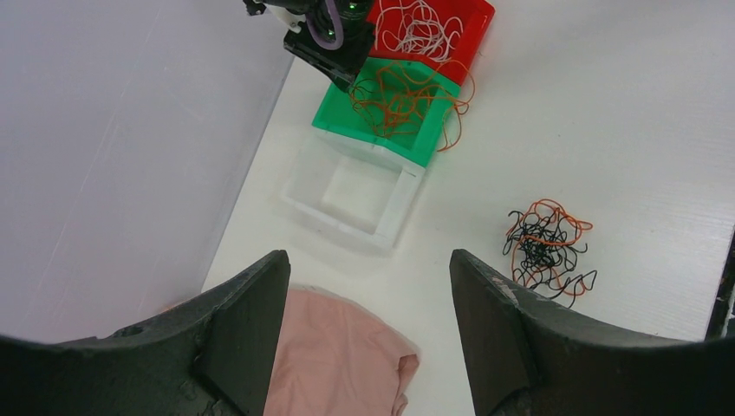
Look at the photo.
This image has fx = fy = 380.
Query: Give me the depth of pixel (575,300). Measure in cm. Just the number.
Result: 39.4
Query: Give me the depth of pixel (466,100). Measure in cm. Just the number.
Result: 52.1
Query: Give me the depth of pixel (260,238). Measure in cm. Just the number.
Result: 66.4
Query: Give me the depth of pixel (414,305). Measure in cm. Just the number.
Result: 48.4
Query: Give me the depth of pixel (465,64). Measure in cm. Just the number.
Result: 50.2
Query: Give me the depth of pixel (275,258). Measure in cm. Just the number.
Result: 12.8
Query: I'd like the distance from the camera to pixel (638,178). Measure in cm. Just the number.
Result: 39.4
